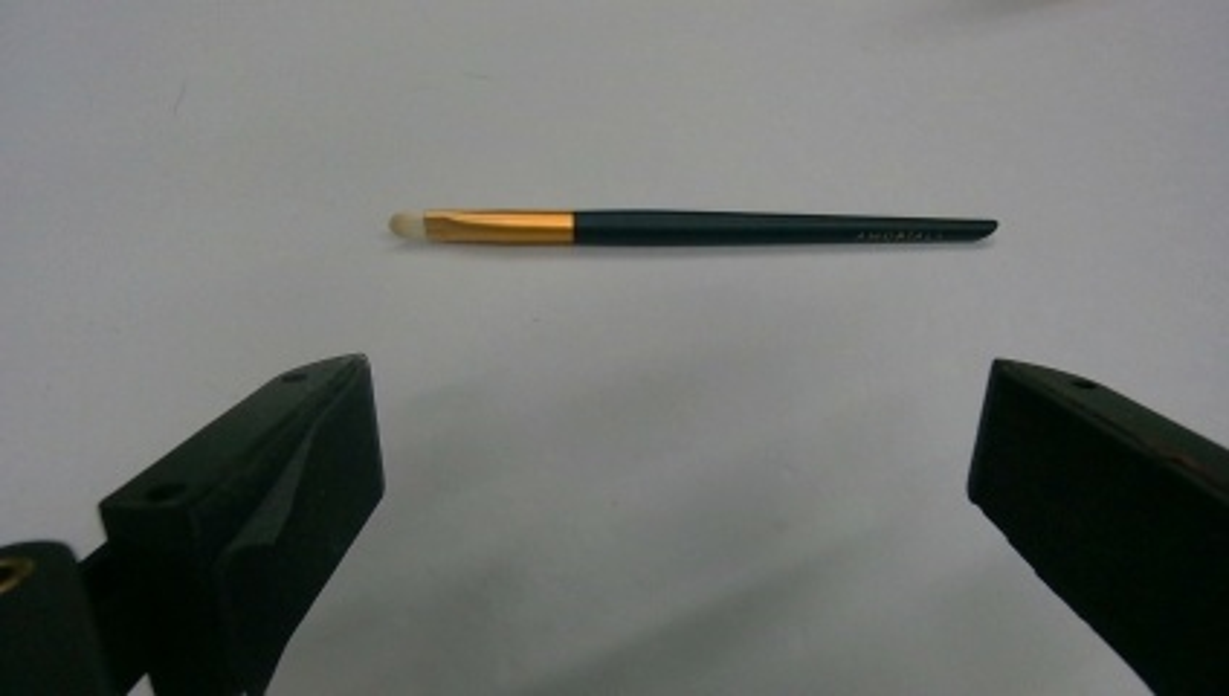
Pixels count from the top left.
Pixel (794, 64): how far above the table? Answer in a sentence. Measured up from the table, pixel (794, 64) is at 0.0in.
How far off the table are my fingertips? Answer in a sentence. The fingertips are 0.8in off the table.
